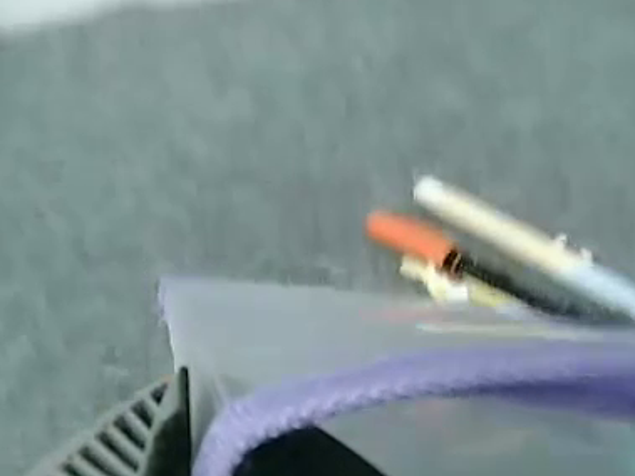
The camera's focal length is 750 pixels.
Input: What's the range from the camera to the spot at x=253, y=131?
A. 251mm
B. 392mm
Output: B. 392mm
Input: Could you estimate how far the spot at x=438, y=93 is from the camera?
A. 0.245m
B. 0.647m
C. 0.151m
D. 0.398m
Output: D. 0.398m
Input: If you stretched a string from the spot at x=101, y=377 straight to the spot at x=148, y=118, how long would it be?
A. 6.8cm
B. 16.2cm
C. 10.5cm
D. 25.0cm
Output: B. 16.2cm
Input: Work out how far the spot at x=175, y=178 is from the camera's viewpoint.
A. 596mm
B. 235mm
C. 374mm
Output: C. 374mm
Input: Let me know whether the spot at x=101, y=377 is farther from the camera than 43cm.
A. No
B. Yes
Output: A. No
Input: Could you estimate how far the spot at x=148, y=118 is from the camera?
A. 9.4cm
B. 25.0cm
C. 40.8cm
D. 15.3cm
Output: C. 40.8cm
